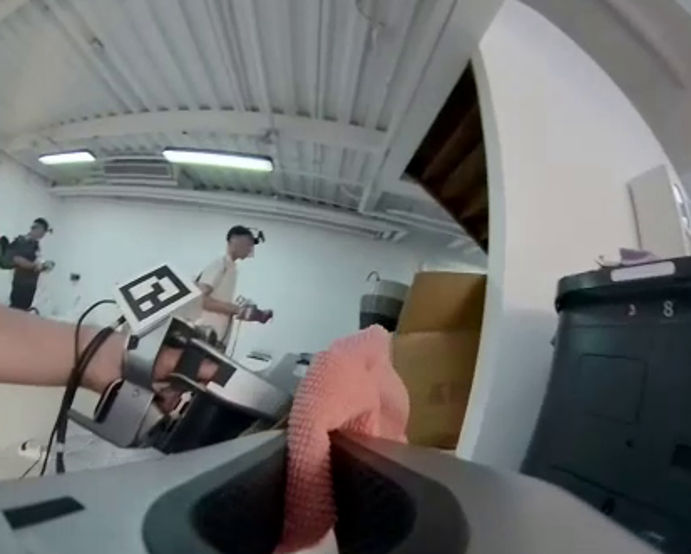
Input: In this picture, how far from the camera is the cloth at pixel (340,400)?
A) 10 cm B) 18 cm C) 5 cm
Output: A
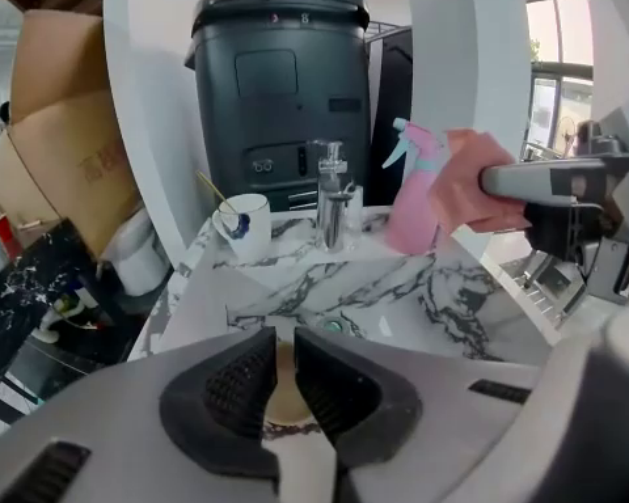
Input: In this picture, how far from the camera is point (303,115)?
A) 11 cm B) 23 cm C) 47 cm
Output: C
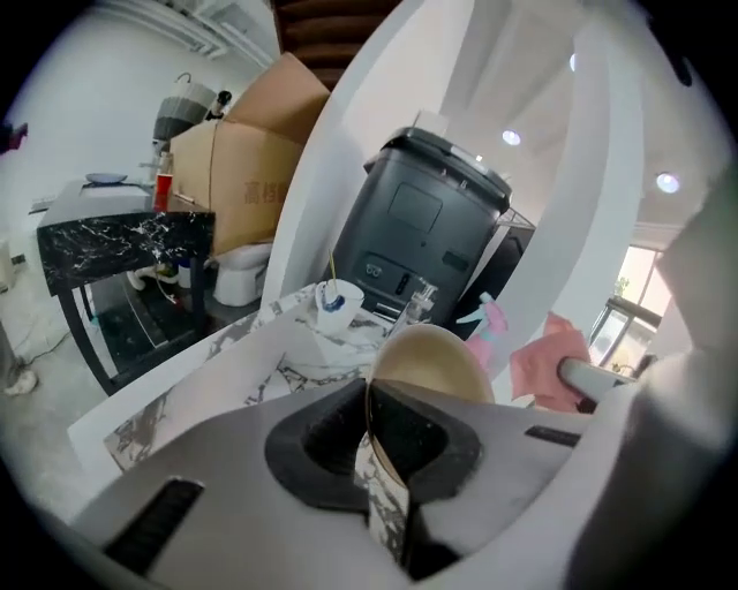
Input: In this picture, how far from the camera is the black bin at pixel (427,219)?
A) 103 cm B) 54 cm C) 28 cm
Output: B
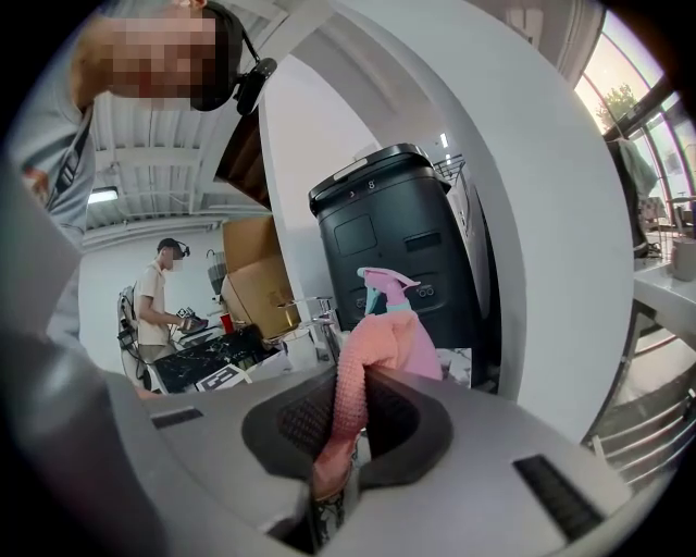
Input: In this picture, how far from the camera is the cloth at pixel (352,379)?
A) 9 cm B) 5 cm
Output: A
